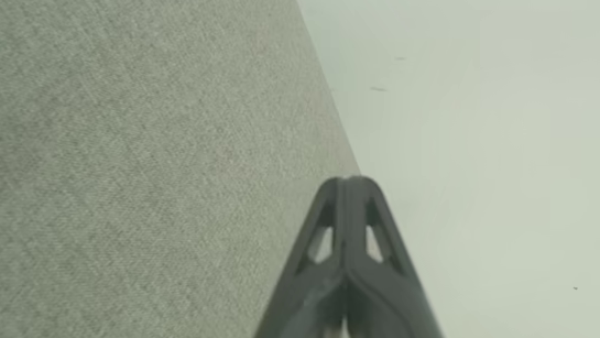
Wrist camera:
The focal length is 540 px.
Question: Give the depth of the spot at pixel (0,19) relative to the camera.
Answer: 0.136 m

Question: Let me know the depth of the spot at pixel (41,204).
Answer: 0.142 m

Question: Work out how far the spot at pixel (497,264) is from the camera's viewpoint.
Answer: 0.725 m

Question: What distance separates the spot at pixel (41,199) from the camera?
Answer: 0.142 m

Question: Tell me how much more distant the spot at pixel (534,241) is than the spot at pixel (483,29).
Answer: 0.152 m

